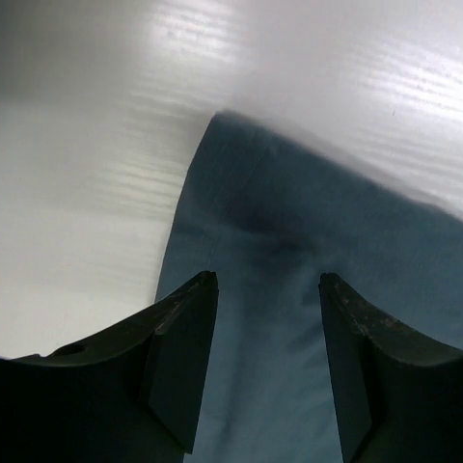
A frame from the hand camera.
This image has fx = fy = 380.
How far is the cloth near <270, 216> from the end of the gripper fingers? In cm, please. Approximately 3.1 cm.
